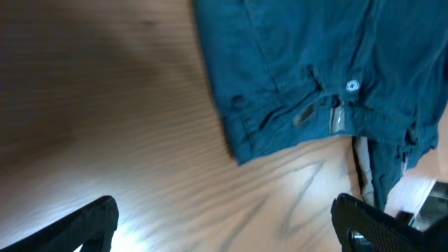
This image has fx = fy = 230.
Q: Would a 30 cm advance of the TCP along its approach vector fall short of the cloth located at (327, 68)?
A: nope
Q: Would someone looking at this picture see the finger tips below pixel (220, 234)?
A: nope
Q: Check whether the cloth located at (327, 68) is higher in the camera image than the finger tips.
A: yep
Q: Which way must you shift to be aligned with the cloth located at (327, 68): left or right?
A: right
